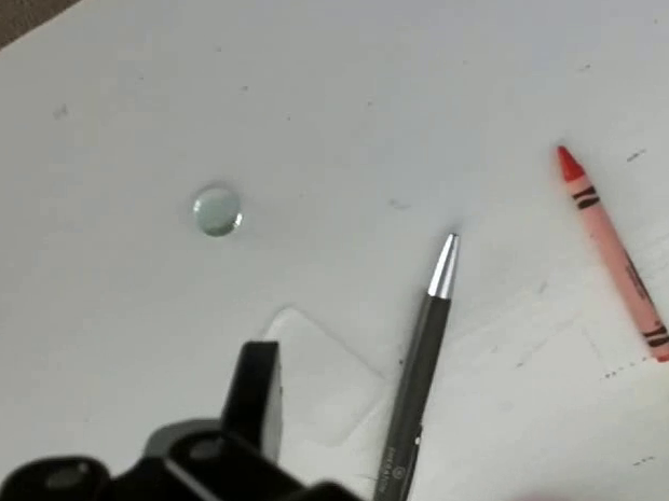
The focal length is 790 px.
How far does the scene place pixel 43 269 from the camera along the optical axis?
1.047 ft

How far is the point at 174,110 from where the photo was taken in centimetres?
30.7

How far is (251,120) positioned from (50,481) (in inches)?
8.49

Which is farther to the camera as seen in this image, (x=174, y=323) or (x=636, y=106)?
(x=174, y=323)

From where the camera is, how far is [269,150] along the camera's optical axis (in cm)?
30.7

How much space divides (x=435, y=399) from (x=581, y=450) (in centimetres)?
6.1

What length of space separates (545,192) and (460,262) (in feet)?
0.14

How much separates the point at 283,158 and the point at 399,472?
0.430ft

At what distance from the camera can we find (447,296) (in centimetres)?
30.5

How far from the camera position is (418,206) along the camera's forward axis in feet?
1.00

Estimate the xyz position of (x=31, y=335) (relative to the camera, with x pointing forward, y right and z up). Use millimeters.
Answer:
(322, -123, -35)

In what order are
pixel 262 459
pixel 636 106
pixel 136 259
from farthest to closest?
1. pixel 136 259
2. pixel 636 106
3. pixel 262 459

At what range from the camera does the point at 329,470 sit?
321 mm

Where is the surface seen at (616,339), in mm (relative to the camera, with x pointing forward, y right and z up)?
(306, 110, -35)

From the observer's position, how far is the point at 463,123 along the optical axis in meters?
0.30

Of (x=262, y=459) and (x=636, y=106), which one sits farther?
(x=636, y=106)

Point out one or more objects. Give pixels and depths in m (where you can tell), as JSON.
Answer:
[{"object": "clear glass bead", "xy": [218, 210]}, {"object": "clear flat square", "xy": [326, 377]}, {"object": "dark pen", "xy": [419, 377], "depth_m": 0.307}]

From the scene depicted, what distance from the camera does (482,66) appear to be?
0.30 meters
